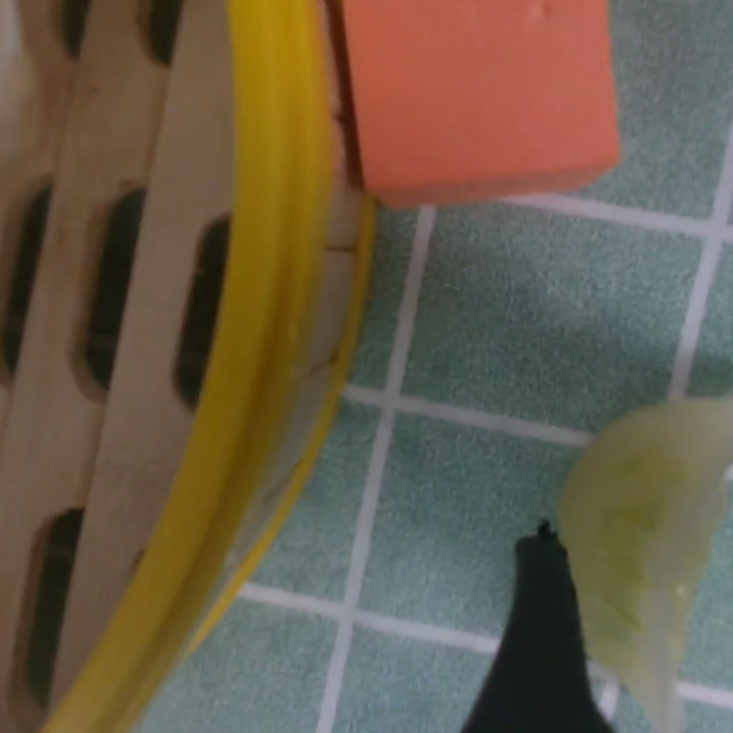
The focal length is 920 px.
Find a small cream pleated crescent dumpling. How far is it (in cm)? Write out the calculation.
Location: (643, 502)
Endpoints: (559, 510), (708, 555)
Apparent size = sqrt((708 - 559)**2 + (555 - 510)**2) = 156 px
Physical size ~ 2.5 cm
Distance = focal length * physical size / apparent size = 920 * 2.5 / 156 = 14.7 cm
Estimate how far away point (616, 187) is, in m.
0.160
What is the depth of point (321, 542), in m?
0.169
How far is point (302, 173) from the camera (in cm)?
10.4
